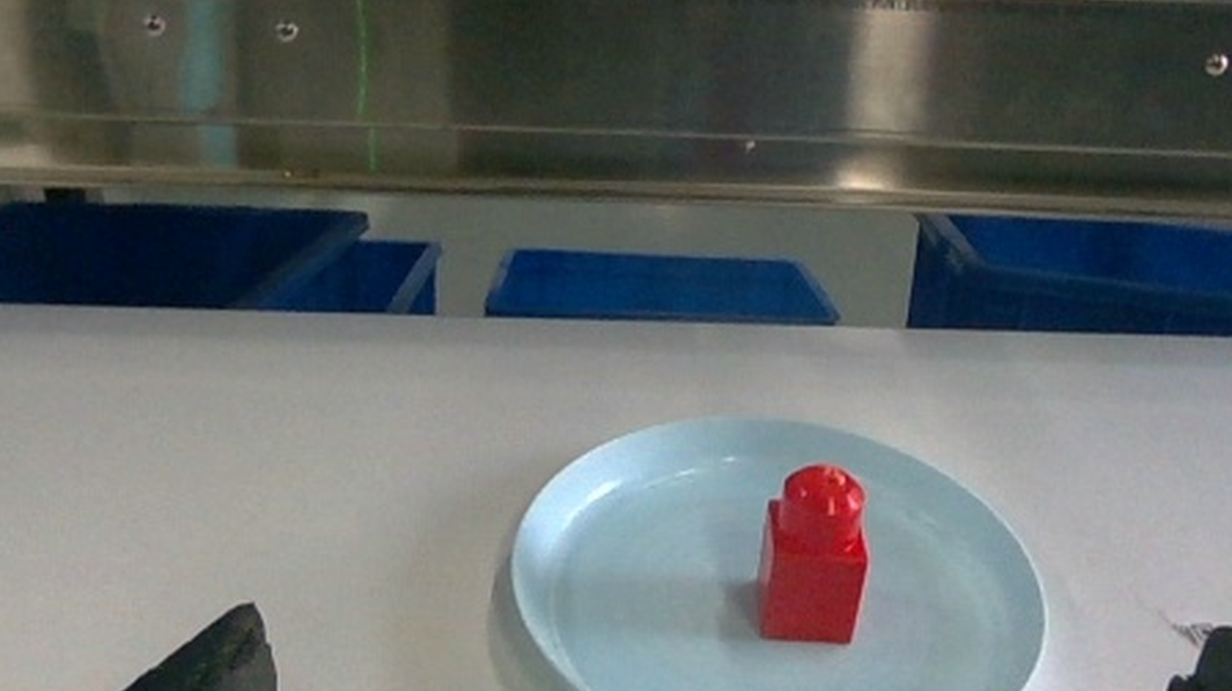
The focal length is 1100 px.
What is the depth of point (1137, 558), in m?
0.420
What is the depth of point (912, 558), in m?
0.405
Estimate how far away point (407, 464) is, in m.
0.454
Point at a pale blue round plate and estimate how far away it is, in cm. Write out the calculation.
Pixel: (637, 555)
Opposite edges: (517, 604), (1041, 604)
Size in pixels = 1041 - 517 = 524 px
Real size: about 17.6 cm
Distance = focal length * real size / size in pixels = 1100 * 17.6 / 524 = 36.9 cm
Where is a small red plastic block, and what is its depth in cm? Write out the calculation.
Pixel: (813, 541)
Opposite edges: (806, 639), (823, 467)
Size in pixels = sqrt((823 - 806)^2 + (639 - 467)^2) = 173 px
Real size: about 5.9 cm
Distance = focal length * real size / size in pixels = 1100 * 5.9 / 173 = 37.5 cm
